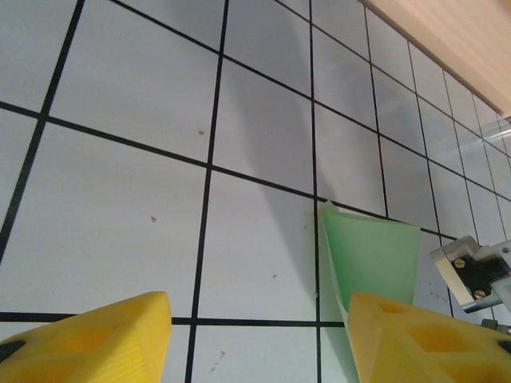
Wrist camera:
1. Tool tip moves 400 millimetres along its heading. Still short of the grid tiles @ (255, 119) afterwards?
No
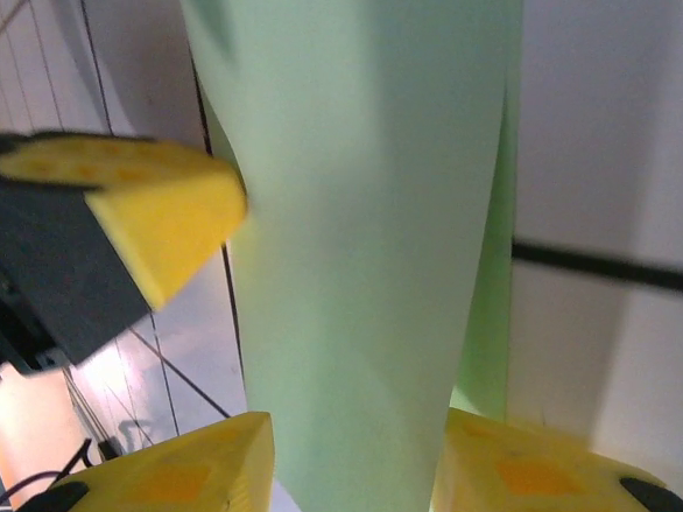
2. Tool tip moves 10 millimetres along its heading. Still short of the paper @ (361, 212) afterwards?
Yes
